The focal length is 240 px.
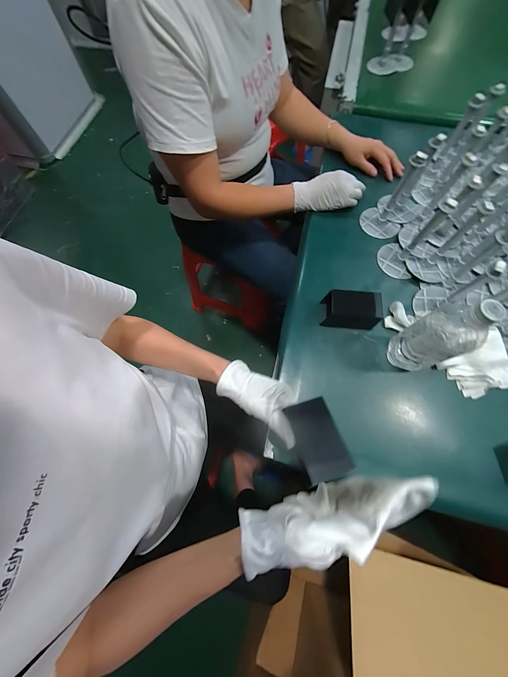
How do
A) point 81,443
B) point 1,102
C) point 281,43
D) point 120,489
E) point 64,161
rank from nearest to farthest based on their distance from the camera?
point 81,443 < point 120,489 < point 281,43 < point 1,102 < point 64,161

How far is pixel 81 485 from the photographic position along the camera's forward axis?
0.701 feet

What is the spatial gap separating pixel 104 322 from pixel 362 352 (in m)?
0.445

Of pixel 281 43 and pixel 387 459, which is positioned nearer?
pixel 387 459

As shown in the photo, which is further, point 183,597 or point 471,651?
point 471,651

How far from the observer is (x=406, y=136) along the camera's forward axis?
0.823 metres

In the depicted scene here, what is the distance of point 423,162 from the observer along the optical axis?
0.451m

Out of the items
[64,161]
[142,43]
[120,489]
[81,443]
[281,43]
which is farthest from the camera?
[64,161]

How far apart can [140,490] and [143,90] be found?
597mm

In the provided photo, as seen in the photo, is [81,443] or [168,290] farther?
[168,290]

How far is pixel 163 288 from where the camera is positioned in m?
1.393

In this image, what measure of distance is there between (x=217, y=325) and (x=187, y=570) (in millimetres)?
1125

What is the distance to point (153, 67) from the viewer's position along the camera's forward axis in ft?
1.228

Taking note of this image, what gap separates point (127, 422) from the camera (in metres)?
0.266

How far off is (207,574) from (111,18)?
745 mm

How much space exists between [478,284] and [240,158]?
0.565m

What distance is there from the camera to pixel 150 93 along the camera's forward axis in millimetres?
400

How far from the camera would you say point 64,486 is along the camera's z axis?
20.0cm

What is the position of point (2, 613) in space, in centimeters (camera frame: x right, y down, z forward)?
(-16.8, 18.3, 16.2)

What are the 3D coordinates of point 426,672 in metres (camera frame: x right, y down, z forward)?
(0.263, 0.508, 0.371)

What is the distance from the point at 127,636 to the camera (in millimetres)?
262

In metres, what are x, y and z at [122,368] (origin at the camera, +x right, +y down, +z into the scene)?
(-0.149, 0.034, 0.276)

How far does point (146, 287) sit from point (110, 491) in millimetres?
1331
